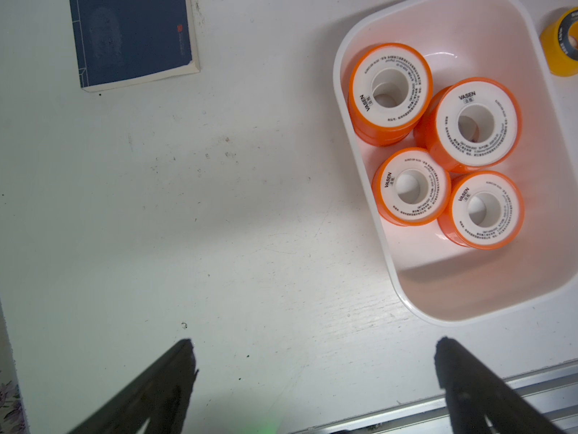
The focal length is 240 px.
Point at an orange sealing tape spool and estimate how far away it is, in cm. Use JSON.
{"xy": [390, 88], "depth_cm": 22.6}
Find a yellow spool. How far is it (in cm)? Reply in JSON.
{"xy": [576, 39], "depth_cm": 25.0}
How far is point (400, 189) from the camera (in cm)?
24.7
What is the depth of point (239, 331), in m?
0.26
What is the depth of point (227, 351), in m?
0.26
